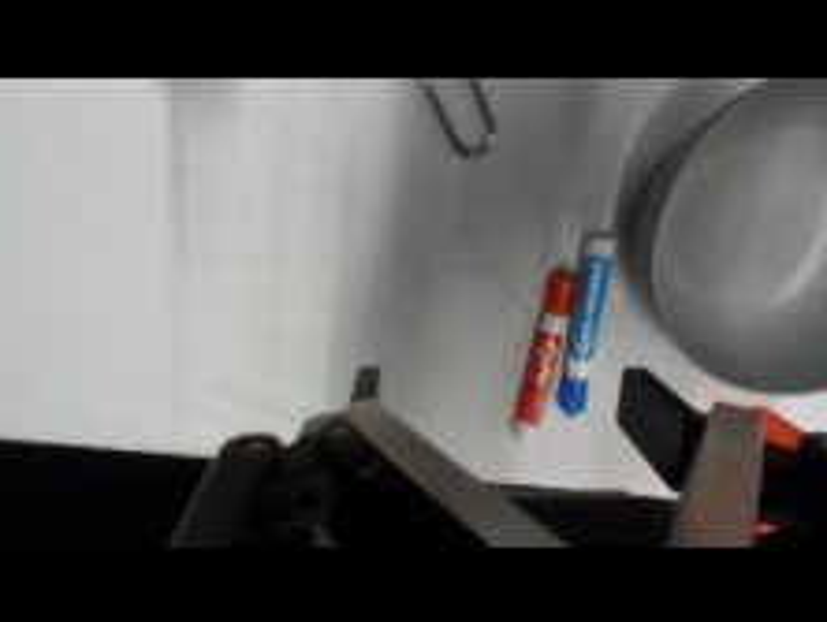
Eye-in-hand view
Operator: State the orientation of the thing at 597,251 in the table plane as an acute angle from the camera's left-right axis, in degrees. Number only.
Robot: 85
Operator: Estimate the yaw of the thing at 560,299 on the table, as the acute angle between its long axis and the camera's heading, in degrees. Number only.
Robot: 12
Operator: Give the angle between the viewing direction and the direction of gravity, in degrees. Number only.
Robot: 15
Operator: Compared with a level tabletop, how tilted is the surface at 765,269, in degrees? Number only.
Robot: 2
